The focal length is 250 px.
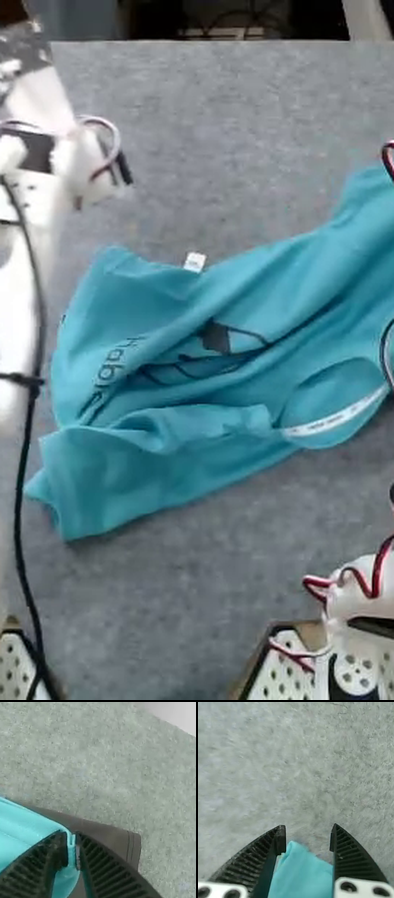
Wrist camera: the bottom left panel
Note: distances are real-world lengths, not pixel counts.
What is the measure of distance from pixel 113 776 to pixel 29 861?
0.261 metres

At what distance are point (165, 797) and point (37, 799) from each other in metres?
0.197

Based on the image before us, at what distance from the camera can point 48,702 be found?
1.085 ft

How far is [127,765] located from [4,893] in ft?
0.998

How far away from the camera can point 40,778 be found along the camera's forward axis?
30.5 centimetres

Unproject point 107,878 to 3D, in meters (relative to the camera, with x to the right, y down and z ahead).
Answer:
(0.004, 0.030, 0.098)

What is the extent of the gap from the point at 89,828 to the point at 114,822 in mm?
50

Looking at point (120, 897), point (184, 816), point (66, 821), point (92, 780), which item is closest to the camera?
point (120, 897)

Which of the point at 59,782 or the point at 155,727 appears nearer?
the point at 59,782

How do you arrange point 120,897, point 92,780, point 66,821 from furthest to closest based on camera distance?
1. point 92,780
2. point 66,821
3. point 120,897

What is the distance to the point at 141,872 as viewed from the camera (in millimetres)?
343

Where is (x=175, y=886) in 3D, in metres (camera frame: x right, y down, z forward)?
(0.109, 0.123, 0.365)

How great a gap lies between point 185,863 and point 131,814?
0.115 metres

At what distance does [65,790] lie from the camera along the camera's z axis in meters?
0.316

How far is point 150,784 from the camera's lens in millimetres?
382

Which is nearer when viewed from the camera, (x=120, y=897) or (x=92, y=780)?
(x=120, y=897)

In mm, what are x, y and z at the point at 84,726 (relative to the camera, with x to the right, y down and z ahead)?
(-19, -100, 348)

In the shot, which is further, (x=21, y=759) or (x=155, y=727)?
(x=155, y=727)

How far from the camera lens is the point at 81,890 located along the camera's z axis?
0.926 ft

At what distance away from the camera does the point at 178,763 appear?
417mm

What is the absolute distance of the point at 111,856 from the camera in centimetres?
11.1

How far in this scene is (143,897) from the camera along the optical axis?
0.087m

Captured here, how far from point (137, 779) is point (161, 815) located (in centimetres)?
6.5
